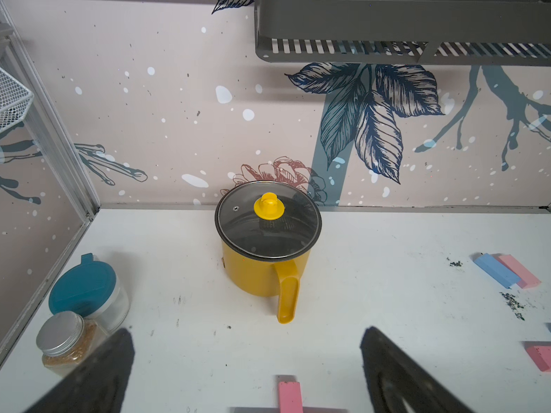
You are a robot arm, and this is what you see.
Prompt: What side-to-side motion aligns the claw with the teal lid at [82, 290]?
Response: Looks like 231 millimetres left.

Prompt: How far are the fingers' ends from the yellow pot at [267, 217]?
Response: 272 millimetres in a straight line.

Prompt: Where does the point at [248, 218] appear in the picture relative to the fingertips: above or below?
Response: The point at [248, 218] appears above the fingertips in the picture.

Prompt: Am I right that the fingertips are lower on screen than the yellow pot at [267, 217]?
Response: Yes.

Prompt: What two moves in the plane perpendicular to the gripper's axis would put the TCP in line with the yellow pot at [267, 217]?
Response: It's 33 millimetres right and 92 millimetres down.

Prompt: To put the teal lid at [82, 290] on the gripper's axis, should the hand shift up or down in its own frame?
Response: The gripper should go down.

